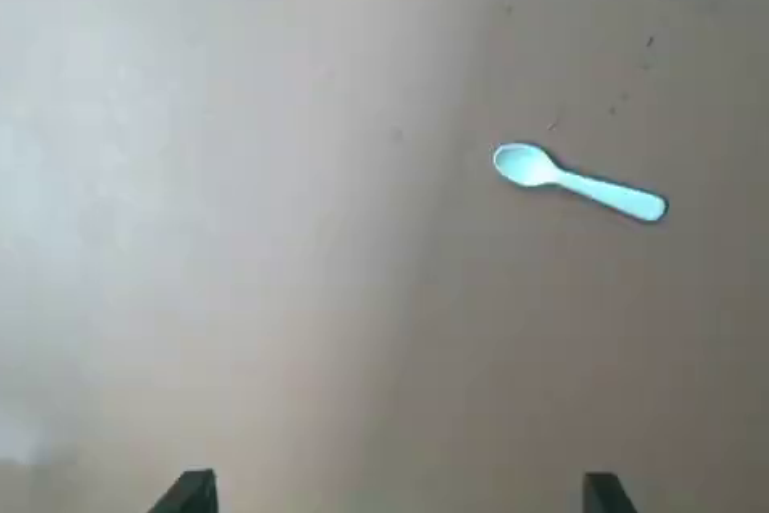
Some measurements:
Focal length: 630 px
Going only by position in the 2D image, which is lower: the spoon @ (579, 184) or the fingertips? the fingertips
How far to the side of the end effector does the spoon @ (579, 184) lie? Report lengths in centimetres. 12.8 centimeters to the right
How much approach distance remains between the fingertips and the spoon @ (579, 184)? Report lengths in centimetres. 39.5 centimeters
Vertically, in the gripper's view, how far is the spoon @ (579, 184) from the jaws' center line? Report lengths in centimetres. 7.7 centimeters up
